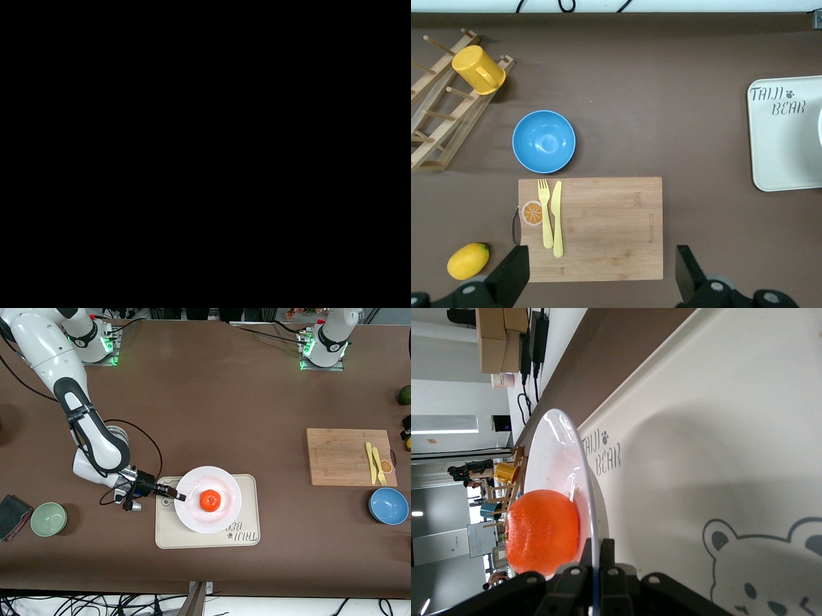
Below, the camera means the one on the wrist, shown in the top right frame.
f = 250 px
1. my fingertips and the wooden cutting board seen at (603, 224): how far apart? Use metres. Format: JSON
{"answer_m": 0.416}
